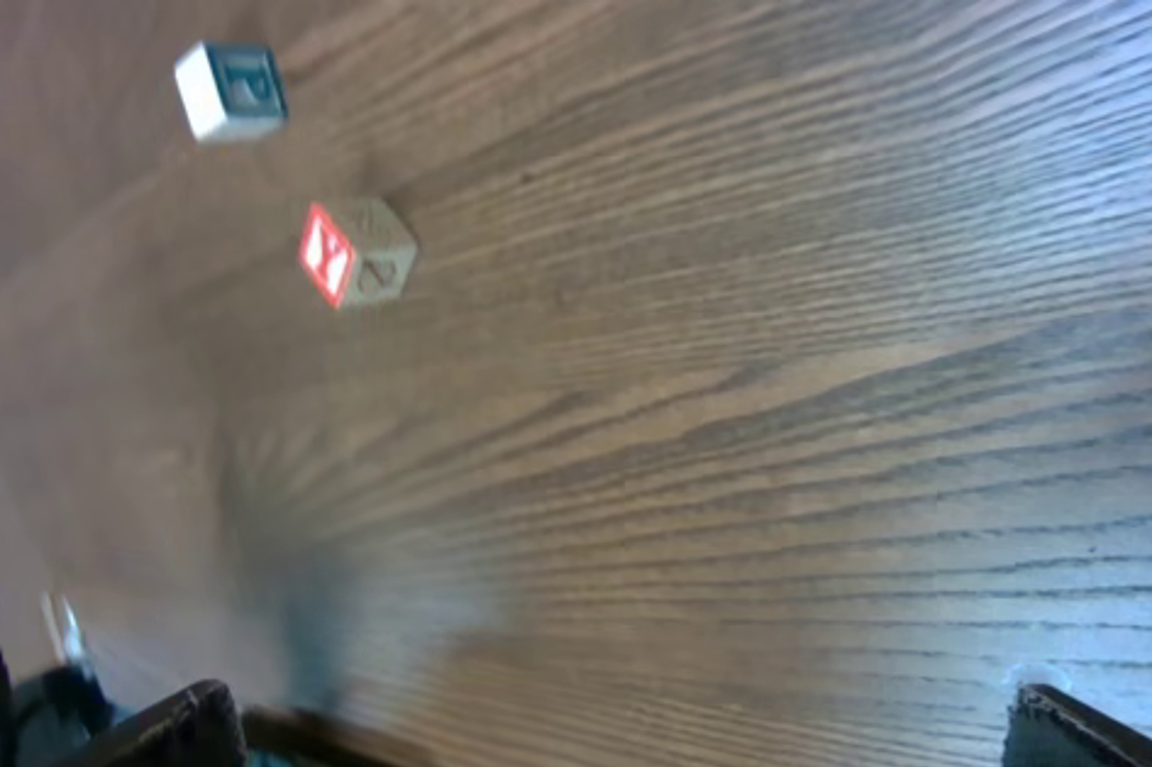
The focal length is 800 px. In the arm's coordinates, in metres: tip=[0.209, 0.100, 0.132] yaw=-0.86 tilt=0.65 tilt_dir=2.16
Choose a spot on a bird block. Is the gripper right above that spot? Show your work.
Bird block: pixel (357, 240)
Where the gripper would land: (959, 416)
Error right in the picture ≈ -0.218 m
Error up in the picture ≈ 0.031 m
Picture right, in the arm's axes = (cos(yaw), sin(yaw)) = (cos(-0.86), sin(-0.86)) = (0.652, -0.758)
Picture up, in the arm's axes = (-sin(yaw), cos(yaw)) = (0.758, 0.652)
Move = error right · picture right + error up · picture up = -0.218 · (0.652, -0.758) + 0.031 · (0.758, 0.652) = (-0.119, 0.185) m
New position = tip + move = (0.209, 0.100) + (-0.119, 0.185) = (0.090, 0.285) m
Distance to move = √((-0.119)² + 0.185²) = 0.220 m
Lined up (within 0.02 m)? 0.220 ≥ 0.02, so no
